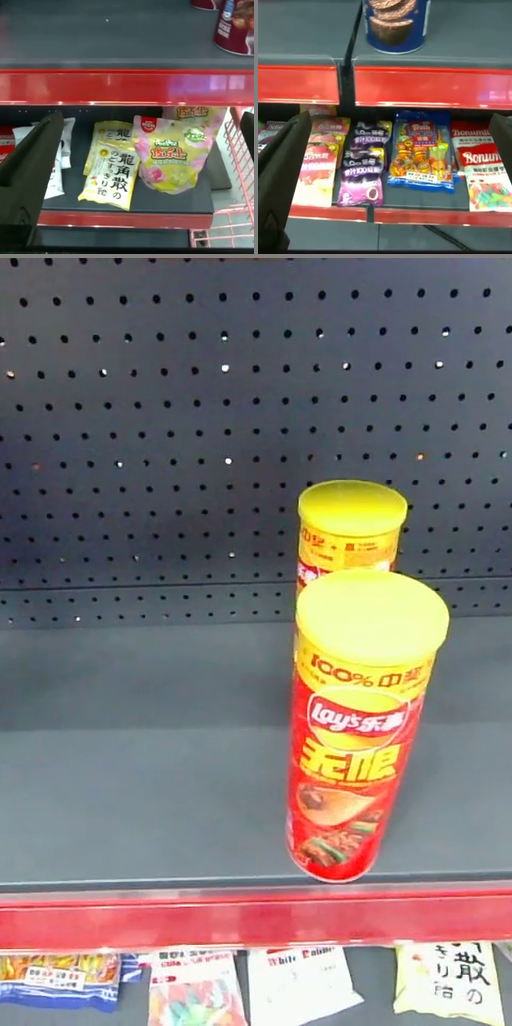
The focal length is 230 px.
- pixel x=197, y=190 z-depth: 58.5 centimeters.
- pixel x=242, y=86 to pixel x=197, y=190 straight line: 40.0 centimeters.
- distance camera to pixel x=144, y=68: 24.9 centimeters.
- viewer distance to pixel x=1, y=32: 31.3 centimeters.
